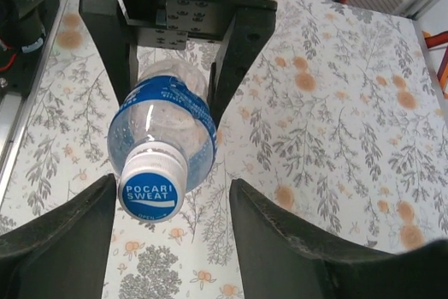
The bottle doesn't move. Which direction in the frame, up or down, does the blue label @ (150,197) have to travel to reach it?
Up
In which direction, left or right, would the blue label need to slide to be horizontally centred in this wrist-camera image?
Right
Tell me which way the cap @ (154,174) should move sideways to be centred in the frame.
Right
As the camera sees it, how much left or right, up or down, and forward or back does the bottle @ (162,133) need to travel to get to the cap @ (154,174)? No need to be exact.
2 mm left, 18 mm down, 30 mm back
